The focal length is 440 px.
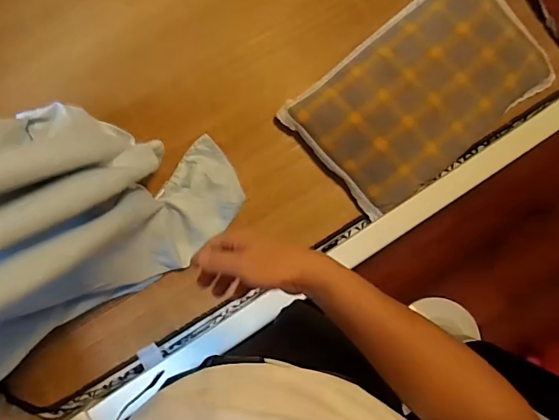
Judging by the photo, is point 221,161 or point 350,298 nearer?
point 350,298

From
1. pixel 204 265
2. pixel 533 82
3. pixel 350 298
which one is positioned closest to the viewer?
pixel 350 298

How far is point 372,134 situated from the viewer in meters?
0.91

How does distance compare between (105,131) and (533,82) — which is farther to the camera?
(533,82)

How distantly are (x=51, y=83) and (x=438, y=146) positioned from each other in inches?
33.77

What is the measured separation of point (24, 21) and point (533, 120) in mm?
1175

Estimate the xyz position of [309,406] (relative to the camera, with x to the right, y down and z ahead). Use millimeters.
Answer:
(25, 167, 377)

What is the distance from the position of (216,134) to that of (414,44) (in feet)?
1.62

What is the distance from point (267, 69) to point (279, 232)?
0.38 m

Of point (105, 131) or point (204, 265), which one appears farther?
point (105, 131)

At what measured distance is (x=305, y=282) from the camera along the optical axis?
1.503 feet

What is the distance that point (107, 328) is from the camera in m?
0.95

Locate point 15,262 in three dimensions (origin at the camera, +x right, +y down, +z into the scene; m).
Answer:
(-0.207, 0.041, 0.341)

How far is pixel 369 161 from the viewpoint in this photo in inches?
36.83

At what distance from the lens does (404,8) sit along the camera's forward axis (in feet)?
3.27

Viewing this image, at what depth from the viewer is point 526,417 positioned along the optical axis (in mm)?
352

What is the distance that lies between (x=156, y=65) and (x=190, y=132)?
167 mm

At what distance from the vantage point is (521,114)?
3.442 ft

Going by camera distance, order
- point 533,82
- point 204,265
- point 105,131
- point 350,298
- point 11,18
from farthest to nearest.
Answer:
point 533,82 → point 11,18 → point 105,131 → point 204,265 → point 350,298

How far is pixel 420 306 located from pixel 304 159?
695 millimetres

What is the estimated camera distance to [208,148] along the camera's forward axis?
0.96 meters

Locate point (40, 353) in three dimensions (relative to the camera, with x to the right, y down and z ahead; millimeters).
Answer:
(-511, 304, 933)

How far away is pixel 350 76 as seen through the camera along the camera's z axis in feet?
3.10
